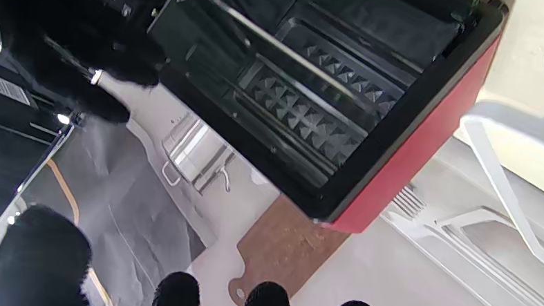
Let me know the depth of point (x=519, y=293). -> 49.3 centimeters
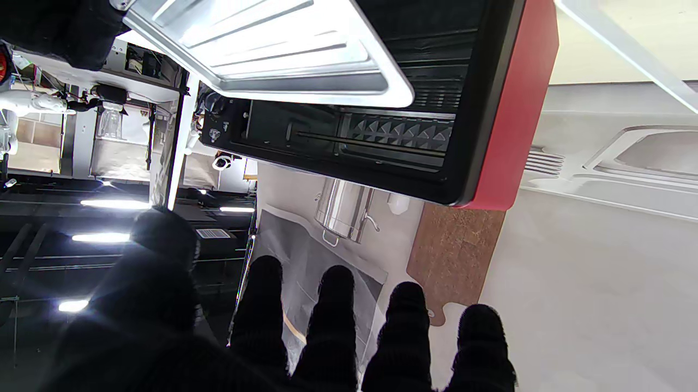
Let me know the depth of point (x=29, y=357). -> 242.2 centimeters
